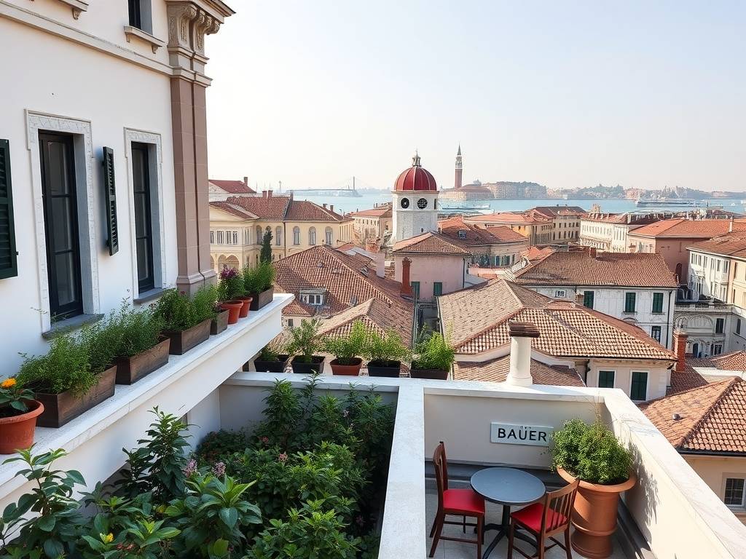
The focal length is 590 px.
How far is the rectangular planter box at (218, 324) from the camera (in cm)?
614.8
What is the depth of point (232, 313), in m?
6.684
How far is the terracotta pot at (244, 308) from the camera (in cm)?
709.4
